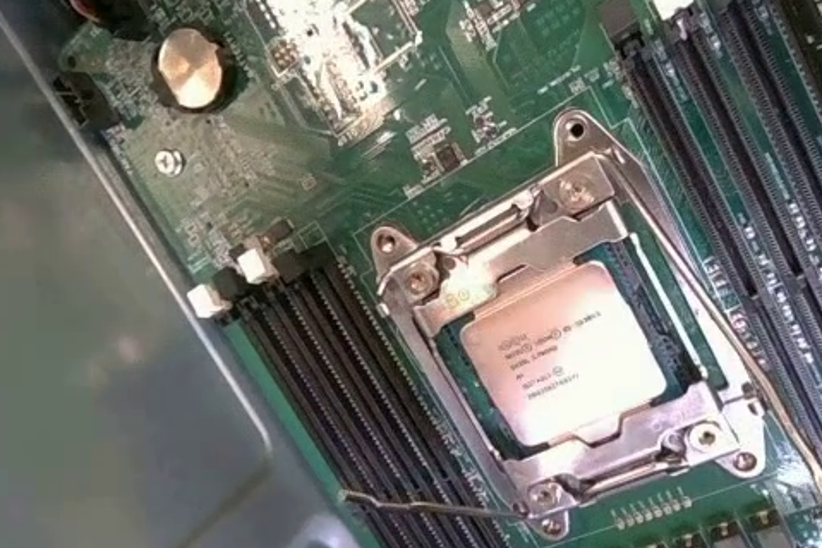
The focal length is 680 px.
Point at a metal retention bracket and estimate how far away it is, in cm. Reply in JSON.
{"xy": [436, 274], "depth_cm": 17.7}
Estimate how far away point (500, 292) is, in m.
0.173
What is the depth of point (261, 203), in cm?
19.2
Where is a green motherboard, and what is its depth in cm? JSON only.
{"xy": [385, 50], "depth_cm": 16.7}
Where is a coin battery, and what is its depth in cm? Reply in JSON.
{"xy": [191, 69], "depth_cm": 17.9}
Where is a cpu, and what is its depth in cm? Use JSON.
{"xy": [568, 354], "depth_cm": 17.1}
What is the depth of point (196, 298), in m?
0.187
